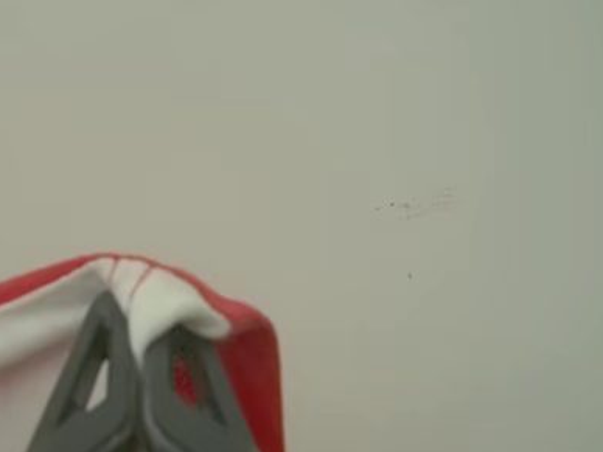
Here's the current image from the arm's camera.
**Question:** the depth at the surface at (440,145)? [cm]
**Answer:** 33.8 centimeters

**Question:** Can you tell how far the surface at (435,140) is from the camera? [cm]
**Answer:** 33.8 centimeters

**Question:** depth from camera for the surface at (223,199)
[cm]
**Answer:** 34.1 centimeters

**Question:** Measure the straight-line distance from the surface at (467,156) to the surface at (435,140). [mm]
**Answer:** 14 millimeters

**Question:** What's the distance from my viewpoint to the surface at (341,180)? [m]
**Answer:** 0.339 meters

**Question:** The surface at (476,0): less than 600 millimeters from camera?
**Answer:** yes

